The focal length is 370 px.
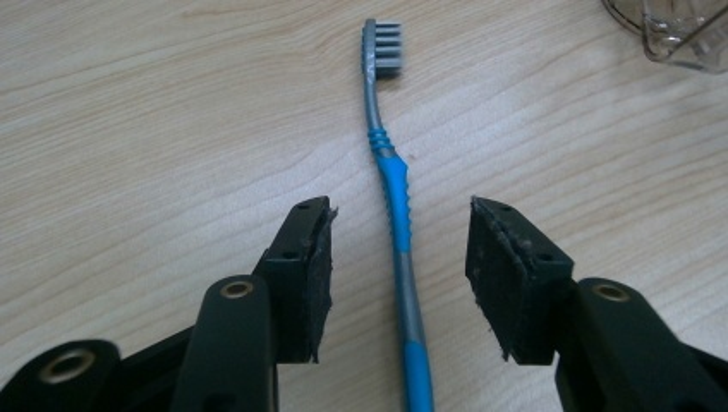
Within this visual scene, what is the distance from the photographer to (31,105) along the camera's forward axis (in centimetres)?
17.2

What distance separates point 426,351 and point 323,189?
0.07 m

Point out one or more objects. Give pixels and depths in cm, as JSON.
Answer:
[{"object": "toothbrush", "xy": [394, 181], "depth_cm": 14.0}, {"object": "mug", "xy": [670, 30], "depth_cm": 14.4}]

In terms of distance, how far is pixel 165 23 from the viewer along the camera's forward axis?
0.596 ft

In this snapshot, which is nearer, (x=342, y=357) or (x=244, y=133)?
(x=342, y=357)

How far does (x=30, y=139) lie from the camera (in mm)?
167

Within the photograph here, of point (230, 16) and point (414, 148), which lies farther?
point (230, 16)

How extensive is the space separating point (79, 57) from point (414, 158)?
0.17m

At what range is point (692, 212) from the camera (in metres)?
0.14

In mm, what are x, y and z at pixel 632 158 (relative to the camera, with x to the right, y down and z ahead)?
(109, -19, 150)

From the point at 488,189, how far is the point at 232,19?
0.14 meters

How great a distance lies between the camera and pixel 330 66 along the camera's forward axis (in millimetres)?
170

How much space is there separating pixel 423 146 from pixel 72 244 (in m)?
0.15

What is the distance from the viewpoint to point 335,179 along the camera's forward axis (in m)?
0.15

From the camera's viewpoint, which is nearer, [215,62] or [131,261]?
[131,261]

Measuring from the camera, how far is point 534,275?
7.0 centimetres

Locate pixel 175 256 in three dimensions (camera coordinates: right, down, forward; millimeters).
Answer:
(-75, 20, 148)

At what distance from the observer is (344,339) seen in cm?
13.6
